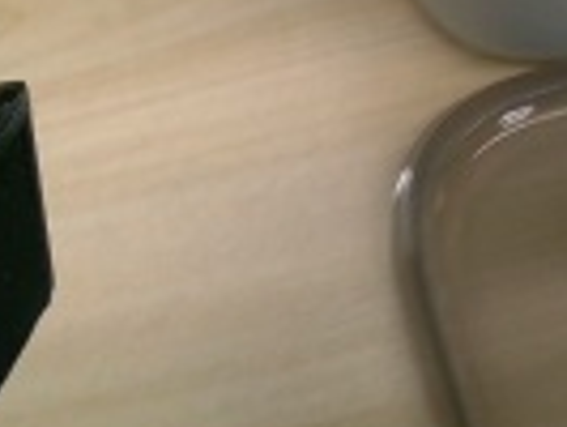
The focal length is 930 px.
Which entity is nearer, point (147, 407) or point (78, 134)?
point (147, 407)

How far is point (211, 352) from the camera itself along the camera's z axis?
0.177 metres

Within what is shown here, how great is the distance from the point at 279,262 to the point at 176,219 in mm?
22

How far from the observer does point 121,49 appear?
0.203 meters

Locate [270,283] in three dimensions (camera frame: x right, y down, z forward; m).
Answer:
(-0.002, 0.013, 0.181)

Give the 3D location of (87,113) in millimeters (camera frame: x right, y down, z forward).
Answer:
(-40, -21, 198)

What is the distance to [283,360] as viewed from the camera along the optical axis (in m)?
0.175

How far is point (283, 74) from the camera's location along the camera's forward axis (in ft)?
0.645

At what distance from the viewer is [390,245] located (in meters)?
0.181

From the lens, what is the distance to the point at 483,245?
0.178 m

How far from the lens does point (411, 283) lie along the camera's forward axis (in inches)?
6.99

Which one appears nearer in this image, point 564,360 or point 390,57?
point 564,360

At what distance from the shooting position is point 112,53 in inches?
7.99

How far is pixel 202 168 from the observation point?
191mm

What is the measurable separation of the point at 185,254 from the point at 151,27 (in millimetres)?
52

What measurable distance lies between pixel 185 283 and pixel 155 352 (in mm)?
14

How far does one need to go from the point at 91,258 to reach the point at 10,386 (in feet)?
0.086

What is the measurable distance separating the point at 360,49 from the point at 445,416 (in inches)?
3.08

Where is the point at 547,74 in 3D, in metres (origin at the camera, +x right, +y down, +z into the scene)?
(0.056, -0.029, 0.190)

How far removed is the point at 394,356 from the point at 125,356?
49mm
